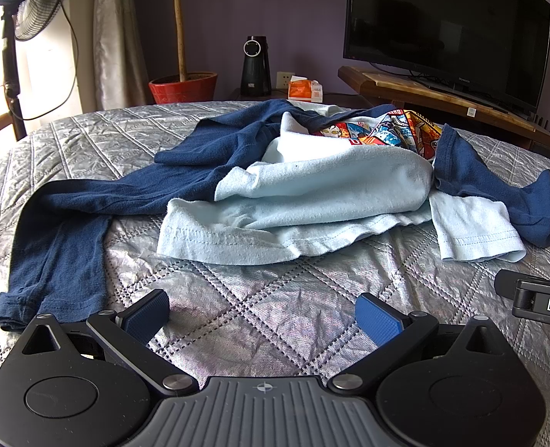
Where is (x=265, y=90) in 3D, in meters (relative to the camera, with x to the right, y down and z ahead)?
(-0.034, -0.533, 1.071)

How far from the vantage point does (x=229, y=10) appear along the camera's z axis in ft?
3.216

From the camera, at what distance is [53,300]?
132 mm

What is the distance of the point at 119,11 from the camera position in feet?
2.414

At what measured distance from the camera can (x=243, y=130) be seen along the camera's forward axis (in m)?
0.290

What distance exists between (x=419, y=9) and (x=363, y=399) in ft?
3.937

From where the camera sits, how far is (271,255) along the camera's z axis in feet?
0.561

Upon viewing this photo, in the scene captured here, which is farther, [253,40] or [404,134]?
[253,40]

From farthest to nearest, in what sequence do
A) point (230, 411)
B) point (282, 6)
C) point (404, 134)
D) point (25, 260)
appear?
point (282, 6) > point (404, 134) > point (25, 260) > point (230, 411)

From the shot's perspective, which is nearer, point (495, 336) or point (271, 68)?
point (495, 336)

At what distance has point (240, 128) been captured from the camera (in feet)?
1.198

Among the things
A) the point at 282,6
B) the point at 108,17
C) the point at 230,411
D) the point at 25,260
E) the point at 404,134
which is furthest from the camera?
the point at 282,6

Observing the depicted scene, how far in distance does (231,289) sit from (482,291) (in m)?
0.174

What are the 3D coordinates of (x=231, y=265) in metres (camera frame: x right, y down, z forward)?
(-0.027, 0.026, 0.176)

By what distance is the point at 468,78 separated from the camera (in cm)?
88.4

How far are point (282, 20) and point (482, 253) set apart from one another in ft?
4.125

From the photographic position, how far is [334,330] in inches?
5.61

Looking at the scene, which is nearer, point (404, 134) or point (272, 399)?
point (272, 399)

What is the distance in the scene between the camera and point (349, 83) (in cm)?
101.8

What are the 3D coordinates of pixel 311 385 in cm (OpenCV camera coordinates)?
(0.9, 3.7, 5.9)

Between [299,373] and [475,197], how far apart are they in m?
0.210

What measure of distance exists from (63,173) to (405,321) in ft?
1.212

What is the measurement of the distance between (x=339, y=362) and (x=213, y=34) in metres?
1.305
